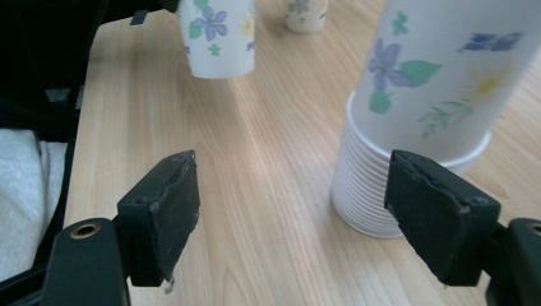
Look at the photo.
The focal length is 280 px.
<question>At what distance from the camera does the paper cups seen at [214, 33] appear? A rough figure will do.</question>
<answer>Roughly 8 inches.</answer>
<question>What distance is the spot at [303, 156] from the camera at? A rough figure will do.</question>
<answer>Roughly 10 inches.</answer>
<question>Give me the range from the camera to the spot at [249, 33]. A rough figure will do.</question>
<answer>Roughly 8 inches.</answer>
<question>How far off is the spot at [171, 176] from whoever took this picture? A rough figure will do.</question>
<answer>Roughly 3 inches.</answer>
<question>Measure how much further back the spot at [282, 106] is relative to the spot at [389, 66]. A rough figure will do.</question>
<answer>Roughly 7 inches.</answer>
